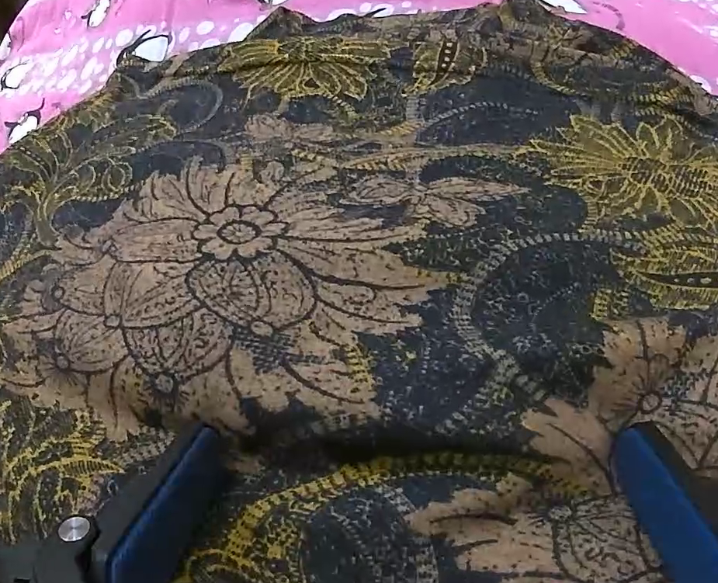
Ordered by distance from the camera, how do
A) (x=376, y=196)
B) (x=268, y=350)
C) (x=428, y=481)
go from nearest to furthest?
1. (x=428, y=481)
2. (x=268, y=350)
3. (x=376, y=196)

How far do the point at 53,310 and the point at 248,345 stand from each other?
0.270 ft

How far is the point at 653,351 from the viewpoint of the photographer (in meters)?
0.107

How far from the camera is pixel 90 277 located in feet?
0.498

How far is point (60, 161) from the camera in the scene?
0.214 m

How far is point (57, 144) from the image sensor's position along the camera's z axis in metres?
0.224

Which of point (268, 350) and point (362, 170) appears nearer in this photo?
point (268, 350)

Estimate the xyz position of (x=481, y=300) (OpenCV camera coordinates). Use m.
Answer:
(0.032, 0.003, 0.124)

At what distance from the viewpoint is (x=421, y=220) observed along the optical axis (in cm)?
14.6

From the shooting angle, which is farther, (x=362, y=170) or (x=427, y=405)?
(x=362, y=170)

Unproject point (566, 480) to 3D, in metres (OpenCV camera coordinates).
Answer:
(0.047, 0.045, 0.098)

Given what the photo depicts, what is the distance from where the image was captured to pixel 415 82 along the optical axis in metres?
0.203

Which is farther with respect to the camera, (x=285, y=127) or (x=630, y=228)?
(x=285, y=127)

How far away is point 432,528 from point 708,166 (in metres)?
0.174

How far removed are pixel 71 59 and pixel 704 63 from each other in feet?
1.559

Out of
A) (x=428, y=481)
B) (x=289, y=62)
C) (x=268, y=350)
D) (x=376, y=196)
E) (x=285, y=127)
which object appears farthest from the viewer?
(x=289, y=62)

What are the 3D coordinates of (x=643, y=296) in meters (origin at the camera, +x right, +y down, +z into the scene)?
(0.080, 0.001, 0.118)

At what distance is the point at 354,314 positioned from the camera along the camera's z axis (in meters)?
0.125

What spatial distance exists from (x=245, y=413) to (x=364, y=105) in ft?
0.475

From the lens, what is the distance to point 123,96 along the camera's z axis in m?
0.257

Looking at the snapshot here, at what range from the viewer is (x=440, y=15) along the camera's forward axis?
0.225 meters

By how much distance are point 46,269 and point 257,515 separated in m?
0.130

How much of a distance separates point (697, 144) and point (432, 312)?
0.148 metres
